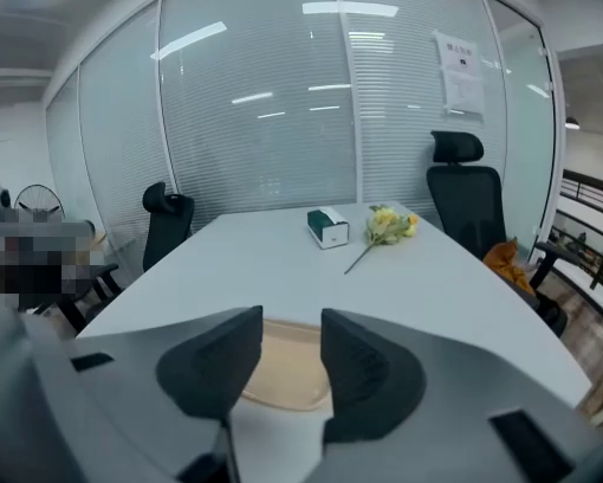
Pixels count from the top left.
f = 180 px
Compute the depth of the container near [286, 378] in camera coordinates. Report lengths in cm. I'd say 23.4cm.
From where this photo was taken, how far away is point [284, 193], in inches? The depth is 36.8in.
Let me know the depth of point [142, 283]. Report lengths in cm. Around 43.4cm.
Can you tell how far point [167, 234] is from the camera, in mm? Roughly 848mm from the viewpoint.
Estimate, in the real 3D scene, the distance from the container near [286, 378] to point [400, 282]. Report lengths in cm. ~30.2cm
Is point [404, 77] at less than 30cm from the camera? No
